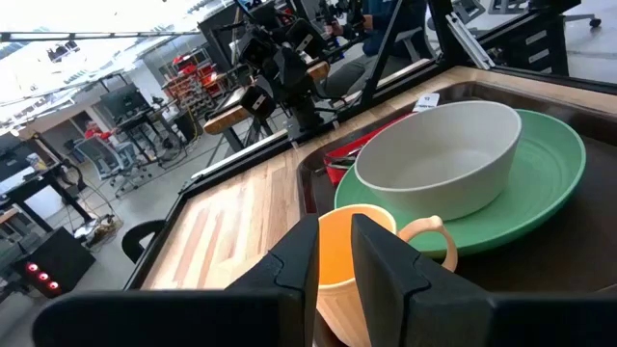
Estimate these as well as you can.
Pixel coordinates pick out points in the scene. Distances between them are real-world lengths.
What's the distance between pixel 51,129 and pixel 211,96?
224.6 cm

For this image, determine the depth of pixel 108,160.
470.3 cm

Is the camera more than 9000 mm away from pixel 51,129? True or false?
false

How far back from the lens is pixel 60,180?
398.6 cm

